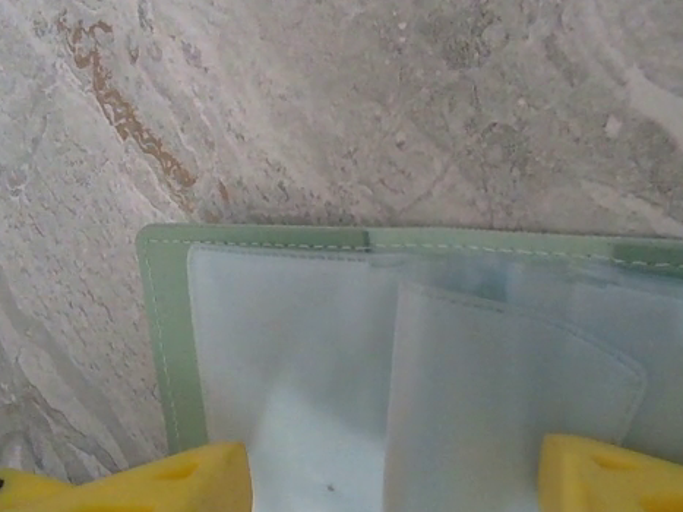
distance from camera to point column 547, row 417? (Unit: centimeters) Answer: That's 9.4 cm.
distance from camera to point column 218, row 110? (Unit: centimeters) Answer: That's 13.4 cm.
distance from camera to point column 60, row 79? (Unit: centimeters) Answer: That's 17.4 cm.
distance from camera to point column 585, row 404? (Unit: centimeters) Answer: That's 8.9 cm.
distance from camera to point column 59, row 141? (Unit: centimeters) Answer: That's 18.2 cm.
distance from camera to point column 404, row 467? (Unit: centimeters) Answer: That's 11.2 cm.
